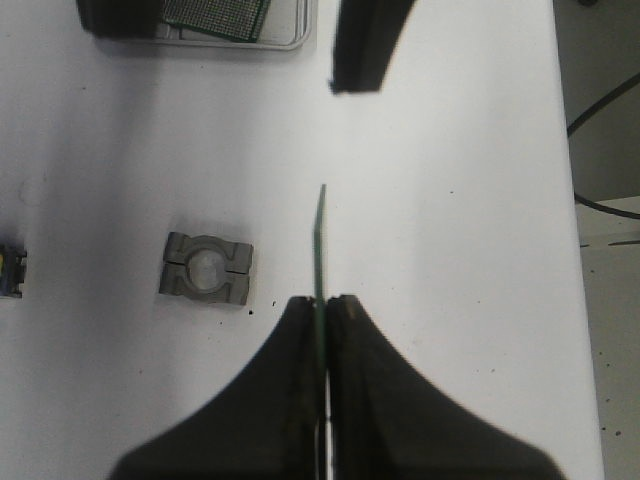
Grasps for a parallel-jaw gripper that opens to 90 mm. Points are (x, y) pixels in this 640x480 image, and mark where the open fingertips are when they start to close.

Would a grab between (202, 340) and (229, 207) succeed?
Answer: Yes

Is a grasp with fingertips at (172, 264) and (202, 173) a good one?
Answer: No

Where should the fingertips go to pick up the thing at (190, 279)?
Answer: [[199, 320], [217, 222]]

